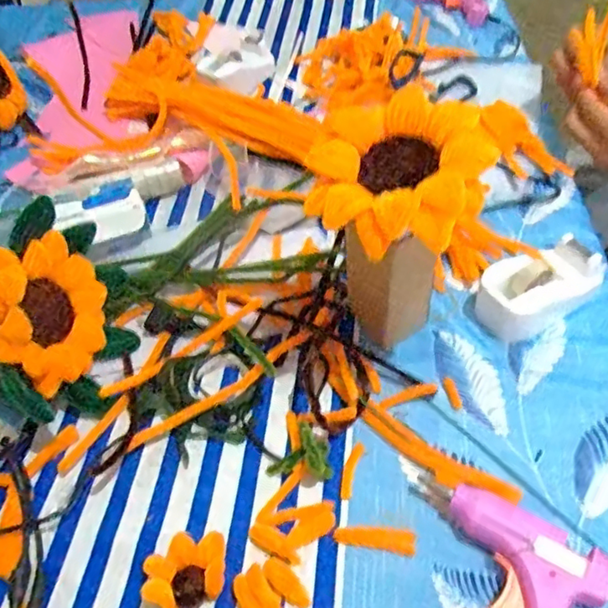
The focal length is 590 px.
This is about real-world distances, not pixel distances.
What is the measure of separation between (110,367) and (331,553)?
0.24 meters

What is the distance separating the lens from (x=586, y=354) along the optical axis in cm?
45.9

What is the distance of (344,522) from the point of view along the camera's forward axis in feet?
1.30

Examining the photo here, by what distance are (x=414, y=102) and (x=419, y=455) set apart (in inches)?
9.56

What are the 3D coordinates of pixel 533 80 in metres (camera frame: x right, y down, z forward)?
(0.280, -0.272, 0.715)

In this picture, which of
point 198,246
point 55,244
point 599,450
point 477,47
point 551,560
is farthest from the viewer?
point 477,47

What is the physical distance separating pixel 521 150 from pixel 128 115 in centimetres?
46.4

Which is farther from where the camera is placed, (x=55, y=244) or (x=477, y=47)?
(x=477, y=47)

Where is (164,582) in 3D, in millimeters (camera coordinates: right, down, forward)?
(-87, 173, 364)

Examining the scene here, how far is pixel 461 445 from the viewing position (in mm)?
427

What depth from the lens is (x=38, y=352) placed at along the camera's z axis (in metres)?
0.43

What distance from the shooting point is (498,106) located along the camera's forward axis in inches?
25.54

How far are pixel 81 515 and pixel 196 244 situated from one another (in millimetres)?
257

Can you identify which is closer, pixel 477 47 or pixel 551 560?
pixel 551 560

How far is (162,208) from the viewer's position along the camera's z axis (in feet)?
2.05

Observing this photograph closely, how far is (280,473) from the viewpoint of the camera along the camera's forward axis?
16.53 inches

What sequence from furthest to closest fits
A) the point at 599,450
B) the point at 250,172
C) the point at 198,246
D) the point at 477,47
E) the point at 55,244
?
the point at 477,47 > the point at 250,172 > the point at 198,246 > the point at 55,244 > the point at 599,450

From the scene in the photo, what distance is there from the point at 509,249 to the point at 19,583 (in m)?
0.45

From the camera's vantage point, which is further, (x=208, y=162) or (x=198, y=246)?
(x=208, y=162)

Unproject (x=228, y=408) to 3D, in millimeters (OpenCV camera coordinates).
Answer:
(-59, 81, 455)

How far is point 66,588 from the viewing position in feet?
1.28

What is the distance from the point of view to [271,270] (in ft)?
1.74

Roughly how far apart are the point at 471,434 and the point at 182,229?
344 mm
